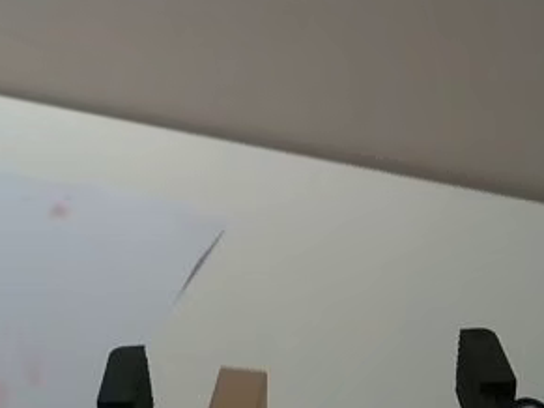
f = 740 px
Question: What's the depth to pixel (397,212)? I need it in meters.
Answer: Pixel (397,212) is at a depth of 0.43 meters.

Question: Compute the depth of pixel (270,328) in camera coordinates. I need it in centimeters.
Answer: Pixel (270,328) lies at roughly 36 centimeters from the camera.

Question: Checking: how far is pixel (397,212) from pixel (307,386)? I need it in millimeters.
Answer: distance from pixel (397,212) to pixel (307,386) is roughly 135 millimeters

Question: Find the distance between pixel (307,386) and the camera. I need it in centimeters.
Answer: Measured from the camera, pixel (307,386) is 33 centimeters away.

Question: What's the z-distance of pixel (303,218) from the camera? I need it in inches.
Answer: The distance between the lens and pixel (303,218) is 17 inches.

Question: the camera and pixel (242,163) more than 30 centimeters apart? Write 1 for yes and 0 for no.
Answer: 1

